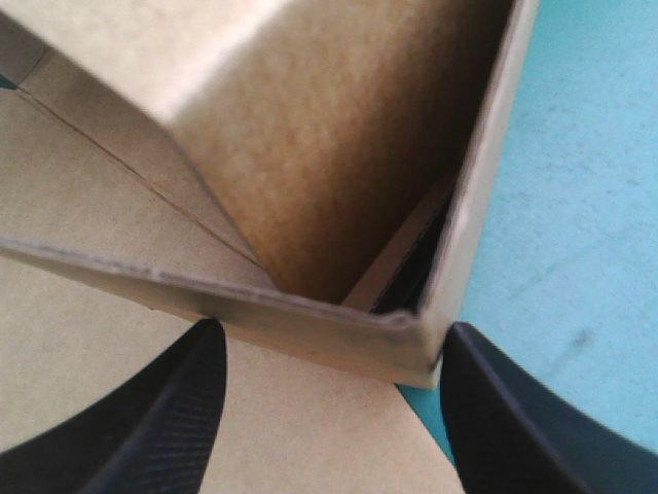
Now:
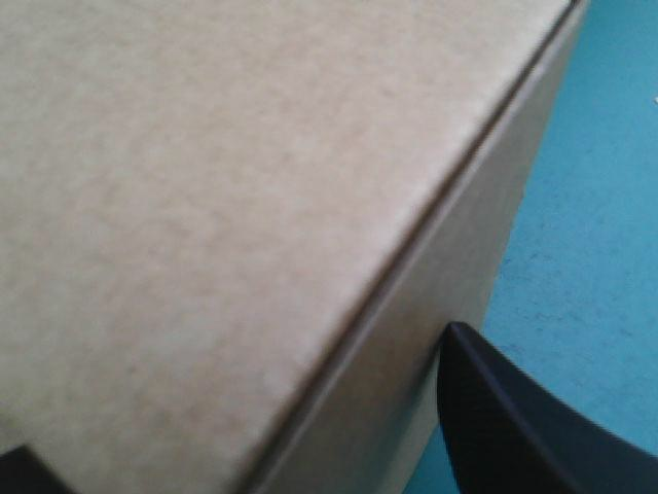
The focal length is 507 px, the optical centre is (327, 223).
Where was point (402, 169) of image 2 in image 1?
out of view
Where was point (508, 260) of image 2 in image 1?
[525, 114]
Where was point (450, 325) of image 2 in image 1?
on the gripper
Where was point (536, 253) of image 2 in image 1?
[554, 107]
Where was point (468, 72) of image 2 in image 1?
out of view
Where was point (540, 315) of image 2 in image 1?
[551, 165]
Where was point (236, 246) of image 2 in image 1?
out of view
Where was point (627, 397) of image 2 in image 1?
[627, 240]
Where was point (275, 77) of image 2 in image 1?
out of view
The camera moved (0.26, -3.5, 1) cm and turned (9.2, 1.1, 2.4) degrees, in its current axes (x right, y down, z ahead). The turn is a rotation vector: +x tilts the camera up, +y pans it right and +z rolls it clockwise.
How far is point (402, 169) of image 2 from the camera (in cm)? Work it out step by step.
Same point in image 1: out of view, so can't triangulate
Depth by eye ≈ 7.5 cm
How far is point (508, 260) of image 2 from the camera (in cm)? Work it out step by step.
Same point in image 1: (525, 114)
Lens distortion: small
Without the rotation = (525, 114) rotated by (-9.2, -1.1, -2.4) degrees = (507, 190)
Disparity in y = 190 − 260 = -70 px
Pixels from centre = 190 − 223 = -33 px
Depth = (focal length × move down − pixels from centre × move ahead) / disparity = (507 × (-3.5) − (-33) × 1) / (-70) = (-1774.5 − (-33)) / (-70) = -1741.5 / (-70) = 24.9 cm
